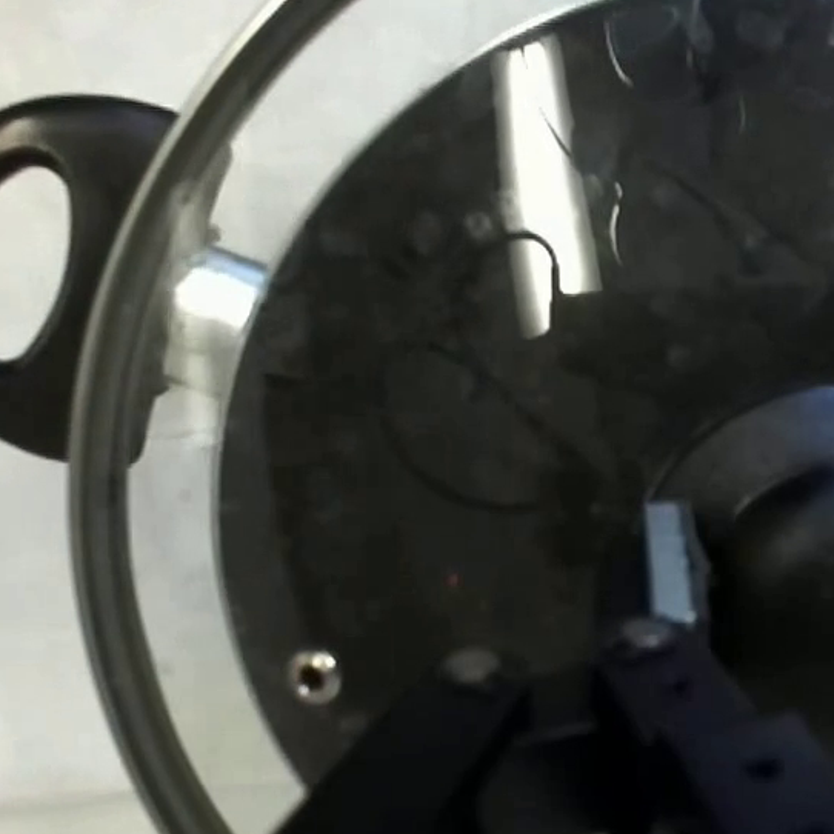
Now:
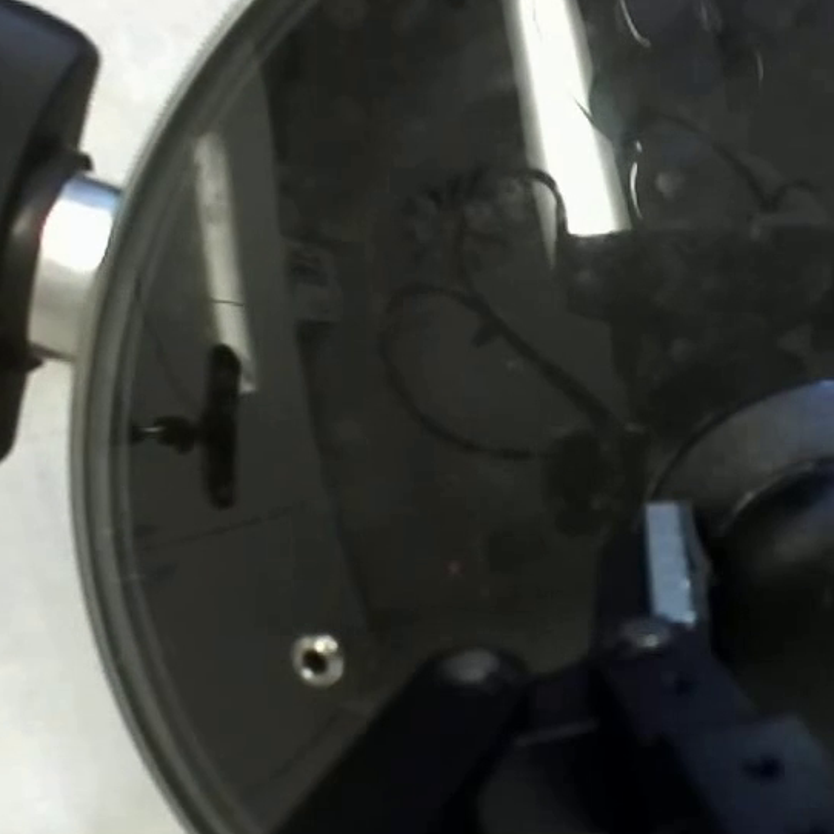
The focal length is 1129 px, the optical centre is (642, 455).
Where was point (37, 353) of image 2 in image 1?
[167, 381]
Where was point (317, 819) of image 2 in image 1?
on the gripper
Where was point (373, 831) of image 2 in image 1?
on the gripper
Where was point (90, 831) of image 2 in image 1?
hidden
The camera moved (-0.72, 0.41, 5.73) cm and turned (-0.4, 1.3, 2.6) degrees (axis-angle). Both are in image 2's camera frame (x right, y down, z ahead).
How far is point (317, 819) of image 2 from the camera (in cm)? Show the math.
In image 1: it moves with the camera, so can't triangulate
Estimated depth ≈ 9.5 cm
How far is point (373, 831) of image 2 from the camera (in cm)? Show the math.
In image 1: it moves with the camera, so can't triangulate
Estimated depth ≈ 9.4 cm
